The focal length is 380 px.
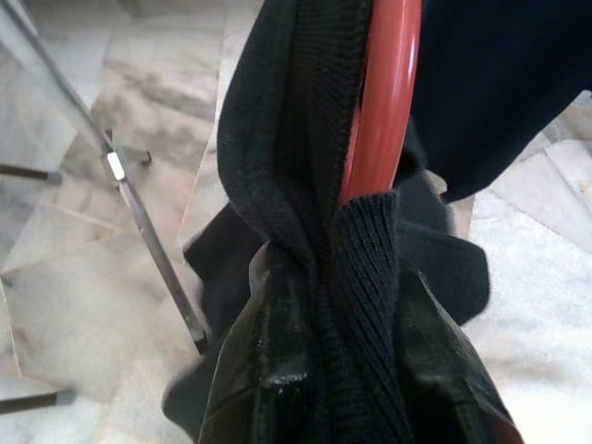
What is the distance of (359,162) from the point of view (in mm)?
67

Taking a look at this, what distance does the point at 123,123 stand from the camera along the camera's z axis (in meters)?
0.930

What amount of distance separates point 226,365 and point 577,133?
1.272 meters

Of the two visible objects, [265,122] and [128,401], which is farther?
[128,401]

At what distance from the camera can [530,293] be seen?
0.818 metres

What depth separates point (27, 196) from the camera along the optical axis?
2.721 ft

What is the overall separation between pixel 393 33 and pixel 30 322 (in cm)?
87.0

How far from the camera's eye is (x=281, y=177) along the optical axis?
0.096 meters

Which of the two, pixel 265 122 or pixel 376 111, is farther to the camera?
pixel 265 122

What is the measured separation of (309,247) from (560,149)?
3.859 ft

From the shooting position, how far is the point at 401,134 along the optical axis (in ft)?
0.216

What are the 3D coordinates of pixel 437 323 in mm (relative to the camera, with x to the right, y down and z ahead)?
(23, 16, 60)

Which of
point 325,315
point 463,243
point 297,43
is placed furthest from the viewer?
point 463,243

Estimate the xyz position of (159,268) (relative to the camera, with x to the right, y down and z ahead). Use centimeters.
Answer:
(-22.9, 7.4, 62.0)

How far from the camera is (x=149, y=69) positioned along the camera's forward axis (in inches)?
39.82

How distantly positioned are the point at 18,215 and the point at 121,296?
1.014 ft

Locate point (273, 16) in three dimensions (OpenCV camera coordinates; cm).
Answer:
(-0.7, -5.6, 10.0)

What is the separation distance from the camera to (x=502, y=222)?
0.889m

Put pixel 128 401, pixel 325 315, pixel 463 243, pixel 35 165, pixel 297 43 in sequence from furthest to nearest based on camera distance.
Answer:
pixel 35 165
pixel 128 401
pixel 463 243
pixel 297 43
pixel 325 315

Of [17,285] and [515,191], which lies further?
[515,191]

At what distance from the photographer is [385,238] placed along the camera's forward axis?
0.205ft

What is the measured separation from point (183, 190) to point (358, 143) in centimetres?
84.3

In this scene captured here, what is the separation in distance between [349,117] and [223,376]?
0.050 metres
